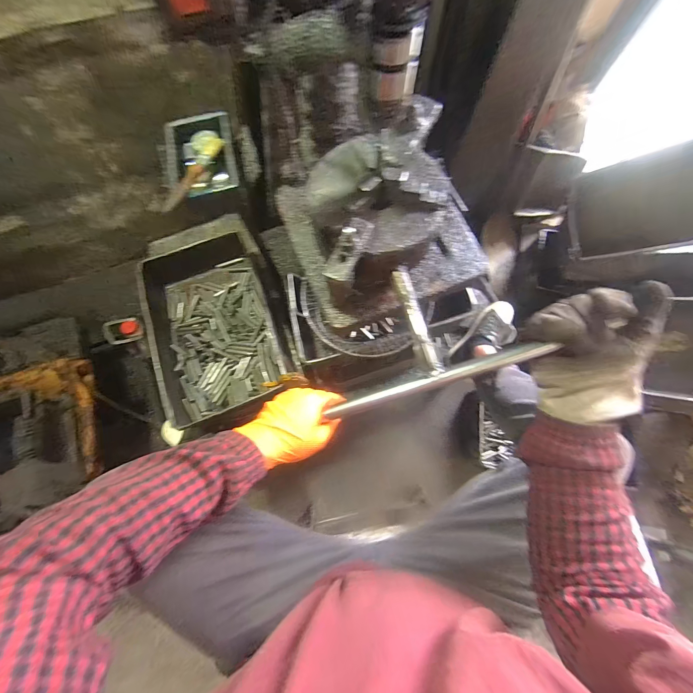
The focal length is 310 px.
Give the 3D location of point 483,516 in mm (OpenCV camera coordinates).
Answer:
(221, 274, 492)

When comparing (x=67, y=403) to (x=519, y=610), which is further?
(x=67, y=403)

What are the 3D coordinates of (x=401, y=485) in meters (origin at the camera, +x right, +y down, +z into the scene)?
(0.210, 0.529, 1.160)

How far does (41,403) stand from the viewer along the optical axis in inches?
32.78

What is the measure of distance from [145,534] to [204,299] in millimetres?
705

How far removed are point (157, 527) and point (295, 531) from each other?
26.8 centimetres

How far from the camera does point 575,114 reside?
1.467 metres

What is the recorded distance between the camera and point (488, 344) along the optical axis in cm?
86.4

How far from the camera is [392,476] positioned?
3.874 feet

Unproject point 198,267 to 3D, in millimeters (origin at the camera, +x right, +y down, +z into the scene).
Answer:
(-487, -260, 1005)

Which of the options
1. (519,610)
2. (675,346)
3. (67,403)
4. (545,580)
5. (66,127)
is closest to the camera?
(545,580)

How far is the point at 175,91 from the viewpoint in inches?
38.45

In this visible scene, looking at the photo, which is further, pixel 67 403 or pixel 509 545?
pixel 67 403

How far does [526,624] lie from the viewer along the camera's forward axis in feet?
1.425

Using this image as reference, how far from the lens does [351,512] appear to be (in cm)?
118.8

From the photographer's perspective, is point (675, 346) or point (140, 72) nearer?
point (140, 72)

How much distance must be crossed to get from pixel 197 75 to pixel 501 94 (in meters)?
0.986

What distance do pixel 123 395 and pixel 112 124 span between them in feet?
3.297

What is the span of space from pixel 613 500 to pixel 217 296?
904 millimetres

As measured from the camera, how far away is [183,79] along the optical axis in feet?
3.113

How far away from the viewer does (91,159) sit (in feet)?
3.658

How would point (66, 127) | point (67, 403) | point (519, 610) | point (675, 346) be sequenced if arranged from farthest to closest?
point (675, 346) → point (66, 127) → point (67, 403) → point (519, 610)

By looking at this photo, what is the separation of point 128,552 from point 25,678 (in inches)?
4.31
